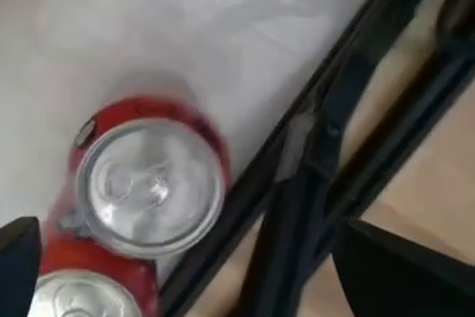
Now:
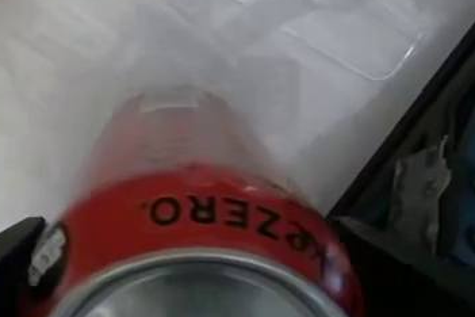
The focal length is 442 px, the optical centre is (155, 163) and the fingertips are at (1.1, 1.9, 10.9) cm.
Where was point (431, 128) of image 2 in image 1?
[310, 100]
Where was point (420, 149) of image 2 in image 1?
[303, 111]
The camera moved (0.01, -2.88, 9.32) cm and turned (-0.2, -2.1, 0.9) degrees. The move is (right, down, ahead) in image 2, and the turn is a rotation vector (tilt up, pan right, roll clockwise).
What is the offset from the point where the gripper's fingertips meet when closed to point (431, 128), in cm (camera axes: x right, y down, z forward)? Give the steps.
Same point in image 1: (310, 100)
Lens distortion: small
Without the rotation = (310, 100) rotated by (0.2, 2.1, -0.9) degrees = (327, 95)
Shift in x = 327 - 431 = -104 px
Pixels from centre = 327 - 155 = 172 px
Depth = (focal length * move right - pixels from centre * move ahead) / shift = (442 * 0.01 - 172 * 9.32) / (-104) = (4.42 - 1603.04) / (-104) = -1598.62 / (-104) = 15.4 cm
Right of the camera = (x - centre x) * depth / focal length = (431 - 155) * 15.4 / 442 = 9.6 cm
Down from the camera = (y - centre y) * depth / focal length = (128 - 163) * 15.4 / 442 = -1.2 cm
From the fingertips = (right, down, depth) - fingertips = (9.6, -1.2, 15.4) - (1.1, 1.9, 10.9) = (8.5, -3.1, 4.5) cm
Would the fingertips close on that exact spot? no
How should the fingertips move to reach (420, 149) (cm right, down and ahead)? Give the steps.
Same point in image 1: (303, 111)
Lens distortion: small
Without the rotation = (303, 111) rotated by (0.2, 2.1, -0.9) degrees = (320, 106)
Shift in x = 320 - 420 = -100 px
Pixels from centre = 320 - 155 = 165 px
Depth = (focal length * move right - pixels from centre * move ahead) / shift = (442 * 0.01 - 165 * 9.32) / (-100) = (4.42 - 1537.8) / (-100) = -1533.38 / (-100) = 15.3 cm
Right of the camera = (x - centre x) * depth / focal length = (420 - 155) * 15.3 / 442 = 9.2 cm
Down from the camera = (y - centre y) * depth / focal length = (149 - 163) * 15.3 / 442 = -0.5 cm
From the fingertips = (right, down, depth) - fingertips = (9.2, -0.5, 15.3) - (1.1, 1.9, 10.9) = (8.1, -2.4, 4.4) cm
Would the fingertips close on that exact spot? no
